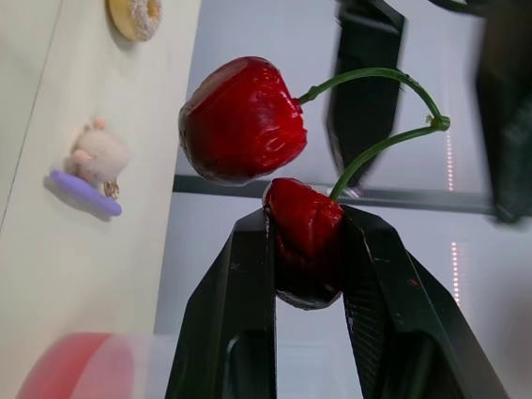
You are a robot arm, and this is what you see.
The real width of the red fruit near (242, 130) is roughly 1 in.
